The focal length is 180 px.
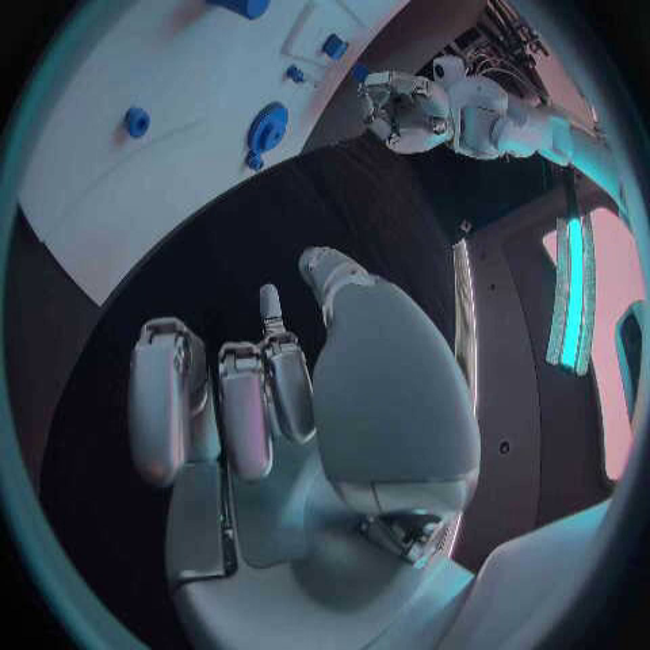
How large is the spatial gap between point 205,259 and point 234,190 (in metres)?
0.097

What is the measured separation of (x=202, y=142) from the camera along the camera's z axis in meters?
0.113

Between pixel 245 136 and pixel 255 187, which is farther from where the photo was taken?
pixel 255 187

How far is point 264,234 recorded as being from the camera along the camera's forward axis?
0.249 metres

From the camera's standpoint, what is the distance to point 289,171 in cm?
29.4

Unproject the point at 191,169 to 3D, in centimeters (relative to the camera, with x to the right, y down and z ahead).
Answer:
(-12.6, -11.9, 12.5)

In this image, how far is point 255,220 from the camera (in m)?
0.239

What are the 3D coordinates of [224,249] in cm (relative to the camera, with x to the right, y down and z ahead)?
(-12.3, -7.5, 20.5)

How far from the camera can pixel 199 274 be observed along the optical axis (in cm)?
18.2

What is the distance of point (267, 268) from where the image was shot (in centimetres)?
24.7

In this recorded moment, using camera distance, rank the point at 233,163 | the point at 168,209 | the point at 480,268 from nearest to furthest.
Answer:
1. the point at 168,209
2. the point at 233,163
3. the point at 480,268

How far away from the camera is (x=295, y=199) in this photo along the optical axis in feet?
0.980

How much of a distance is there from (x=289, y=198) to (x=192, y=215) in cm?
16.7

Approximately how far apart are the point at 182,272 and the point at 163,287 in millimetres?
26

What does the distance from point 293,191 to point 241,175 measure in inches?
4.33

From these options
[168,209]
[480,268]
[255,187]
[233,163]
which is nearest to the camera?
[168,209]

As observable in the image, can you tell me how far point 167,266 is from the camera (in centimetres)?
15.6

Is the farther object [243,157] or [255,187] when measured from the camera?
[255,187]

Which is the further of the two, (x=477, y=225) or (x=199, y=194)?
(x=477, y=225)

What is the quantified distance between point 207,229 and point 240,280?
6.9 cm

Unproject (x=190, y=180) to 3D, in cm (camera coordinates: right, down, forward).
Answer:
(-13.2, -11.5, 13.3)

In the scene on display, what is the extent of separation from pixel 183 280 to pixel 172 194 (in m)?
0.077

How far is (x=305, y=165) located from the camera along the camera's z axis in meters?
0.325
